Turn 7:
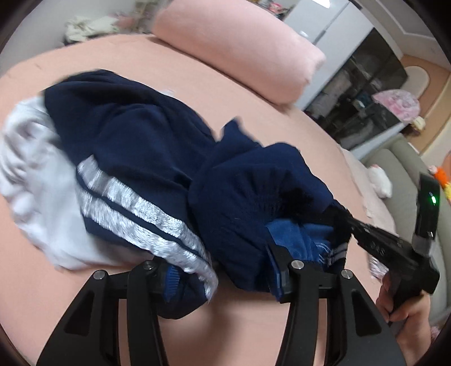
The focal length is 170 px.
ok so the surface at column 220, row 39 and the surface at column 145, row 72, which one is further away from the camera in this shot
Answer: the surface at column 220, row 39
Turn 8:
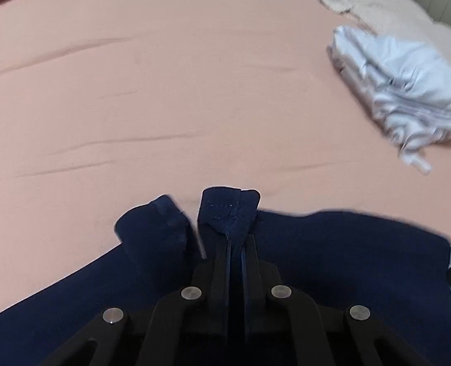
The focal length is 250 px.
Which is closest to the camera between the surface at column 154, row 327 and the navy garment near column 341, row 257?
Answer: the surface at column 154, row 327
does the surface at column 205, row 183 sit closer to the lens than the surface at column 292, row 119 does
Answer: yep
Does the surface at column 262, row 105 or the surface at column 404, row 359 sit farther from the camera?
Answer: the surface at column 262, row 105
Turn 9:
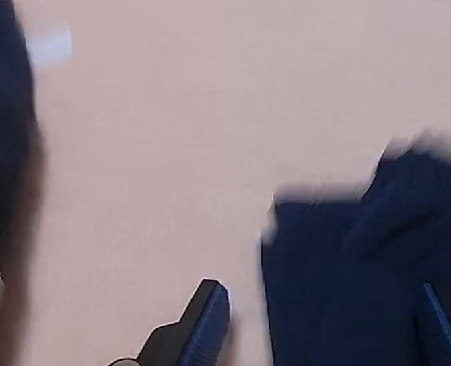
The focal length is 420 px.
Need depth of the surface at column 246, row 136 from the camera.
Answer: about 20.4 centimetres
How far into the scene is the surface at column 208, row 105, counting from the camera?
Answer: about 21.3 centimetres
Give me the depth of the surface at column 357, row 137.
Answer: about 21.0 centimetres
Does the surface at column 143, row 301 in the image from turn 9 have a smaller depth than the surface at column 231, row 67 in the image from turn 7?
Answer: yep
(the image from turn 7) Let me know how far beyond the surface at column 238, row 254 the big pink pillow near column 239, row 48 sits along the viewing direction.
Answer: about 36.8 centimetres
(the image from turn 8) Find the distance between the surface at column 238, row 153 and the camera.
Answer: about 19.8 centimetres
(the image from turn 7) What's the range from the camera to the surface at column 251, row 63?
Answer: about 50.5 centimetres
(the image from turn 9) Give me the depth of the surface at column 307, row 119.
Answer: about 21.4 centimetres
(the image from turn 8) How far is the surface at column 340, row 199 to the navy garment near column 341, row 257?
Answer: about 6.4 centimetres
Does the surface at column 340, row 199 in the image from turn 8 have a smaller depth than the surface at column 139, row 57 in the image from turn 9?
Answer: yep
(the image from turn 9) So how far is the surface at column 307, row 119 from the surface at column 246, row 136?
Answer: about 3.6 centimetres
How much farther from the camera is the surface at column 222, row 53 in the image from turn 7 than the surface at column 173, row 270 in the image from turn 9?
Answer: 33.2 centimetres
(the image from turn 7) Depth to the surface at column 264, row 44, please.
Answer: about 44.8 centimetres
